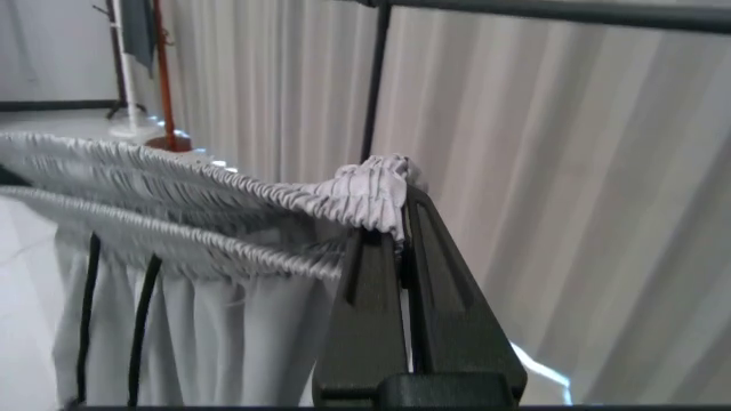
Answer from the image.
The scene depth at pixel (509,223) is 124.5 centimeters.
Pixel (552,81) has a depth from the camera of 106.1 centimeters.
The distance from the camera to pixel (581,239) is 111.0 centimeters.
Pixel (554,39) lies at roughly 102.6 centimeters from the camera.
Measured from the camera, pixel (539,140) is 113.0 centimeters away.
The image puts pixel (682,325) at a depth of 96.9 centimeters.
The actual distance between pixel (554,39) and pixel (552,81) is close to 11.3 centimeters.
